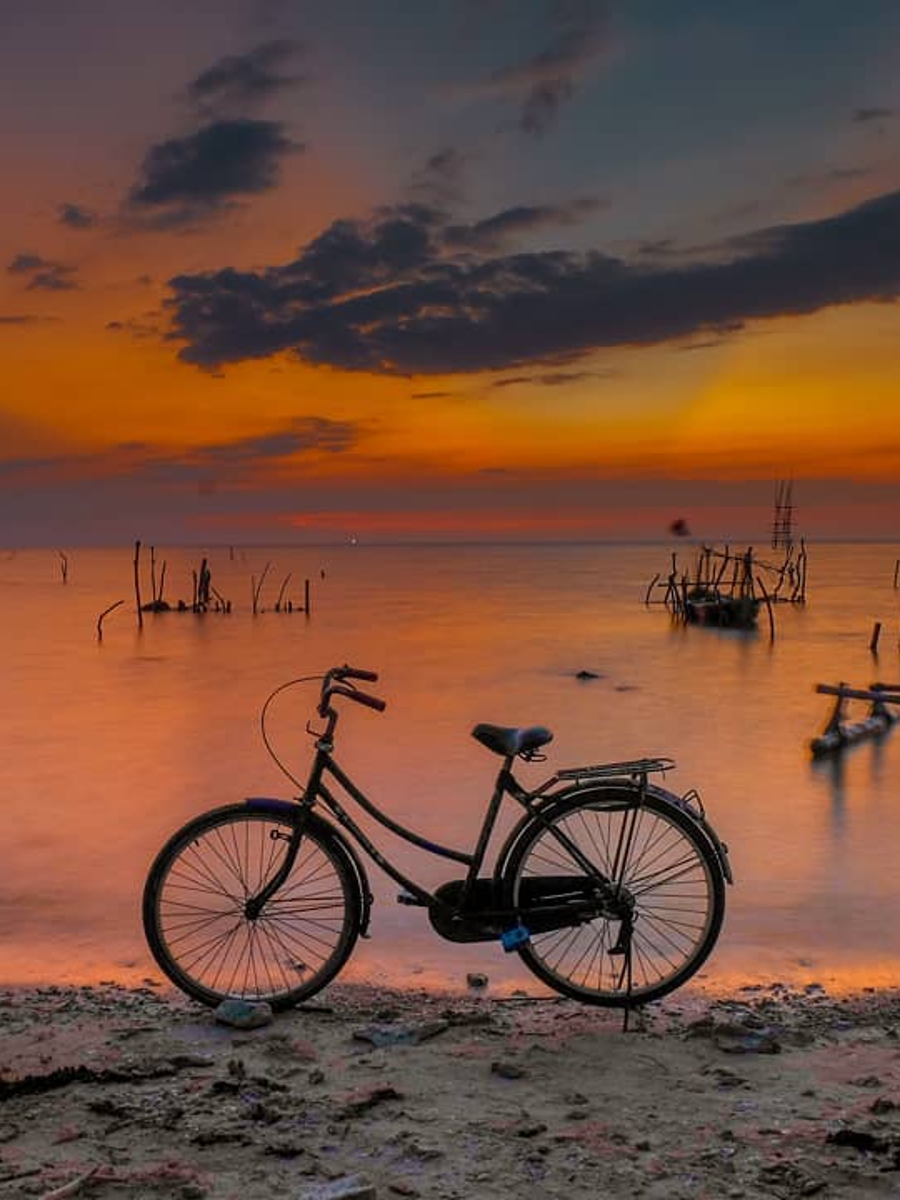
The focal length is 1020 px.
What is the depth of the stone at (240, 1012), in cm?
494.5
